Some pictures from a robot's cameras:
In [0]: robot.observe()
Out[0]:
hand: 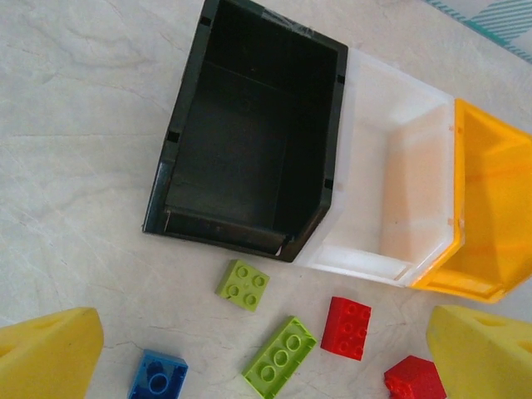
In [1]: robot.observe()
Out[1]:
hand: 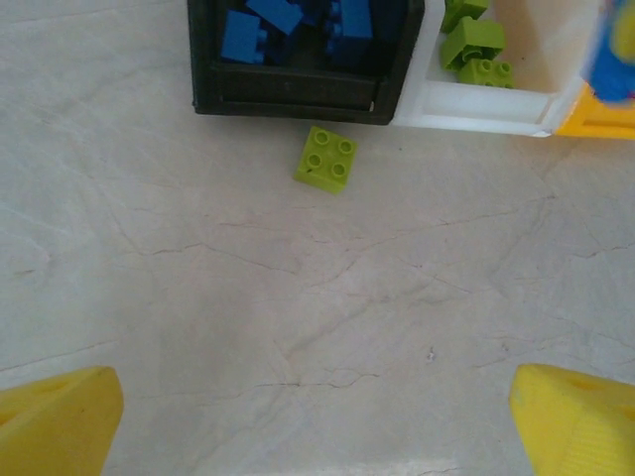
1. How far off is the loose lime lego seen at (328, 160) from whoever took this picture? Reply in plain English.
Maybe 24.1 centimeters.
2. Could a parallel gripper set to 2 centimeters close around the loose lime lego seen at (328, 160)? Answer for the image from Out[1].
no
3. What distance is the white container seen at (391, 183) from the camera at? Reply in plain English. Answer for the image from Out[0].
Roughly 34.9 centimeters.
